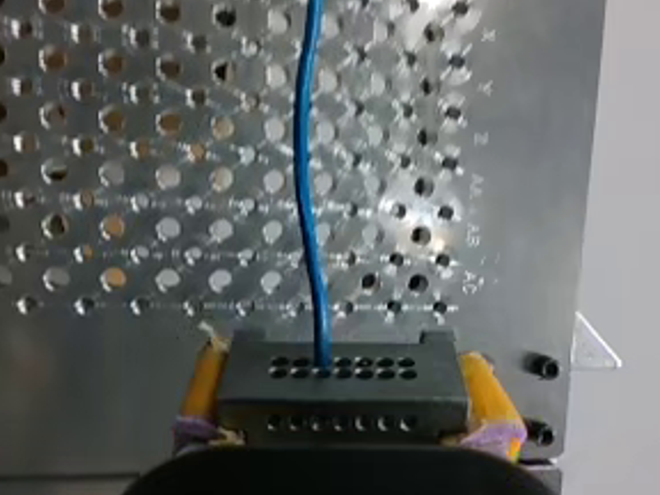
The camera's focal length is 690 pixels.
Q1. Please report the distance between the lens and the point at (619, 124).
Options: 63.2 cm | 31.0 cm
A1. 31.0 cm

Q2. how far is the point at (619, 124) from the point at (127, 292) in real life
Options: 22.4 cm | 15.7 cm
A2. 22.4 cm

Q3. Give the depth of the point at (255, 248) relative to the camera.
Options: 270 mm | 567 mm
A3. 270 mm

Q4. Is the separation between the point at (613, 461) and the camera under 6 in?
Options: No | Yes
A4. No

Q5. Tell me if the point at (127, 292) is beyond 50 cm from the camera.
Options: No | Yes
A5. No

